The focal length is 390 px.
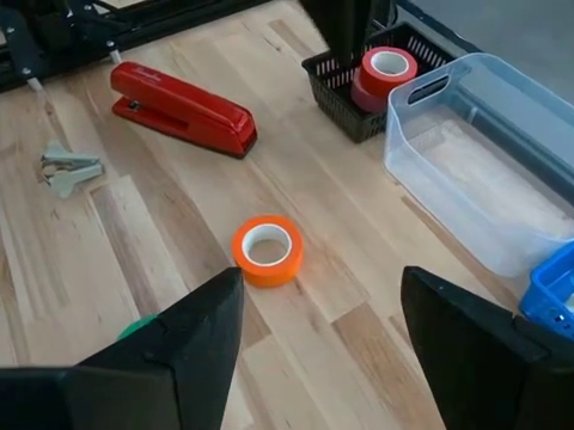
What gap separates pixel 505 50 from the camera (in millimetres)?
1993

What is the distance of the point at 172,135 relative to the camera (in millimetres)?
446

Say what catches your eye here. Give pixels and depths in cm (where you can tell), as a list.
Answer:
- black mesh basket (335, 79)
- red tape roll (383, 69): 44.8 cm

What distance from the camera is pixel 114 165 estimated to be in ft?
1.404

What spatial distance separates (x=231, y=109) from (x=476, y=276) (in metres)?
0.291

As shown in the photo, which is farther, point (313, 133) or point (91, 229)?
point (313, 133)

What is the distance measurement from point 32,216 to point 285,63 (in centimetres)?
35.3

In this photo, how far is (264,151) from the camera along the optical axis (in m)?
0.434

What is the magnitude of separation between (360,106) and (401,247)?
0.605 ft

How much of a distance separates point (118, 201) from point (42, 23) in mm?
266

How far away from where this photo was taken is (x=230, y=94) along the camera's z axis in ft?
1.607

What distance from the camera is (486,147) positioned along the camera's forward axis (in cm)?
42.7

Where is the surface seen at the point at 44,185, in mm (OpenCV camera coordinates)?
(-260, -31, 414)

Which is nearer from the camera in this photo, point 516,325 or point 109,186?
point 516,325

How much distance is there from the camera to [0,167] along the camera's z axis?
16.93 inches

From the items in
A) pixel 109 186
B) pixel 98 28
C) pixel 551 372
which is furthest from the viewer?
pixel 98 28

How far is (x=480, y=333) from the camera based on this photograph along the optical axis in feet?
0.226

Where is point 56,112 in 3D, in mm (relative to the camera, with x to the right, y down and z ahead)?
(-285, -127, 478)
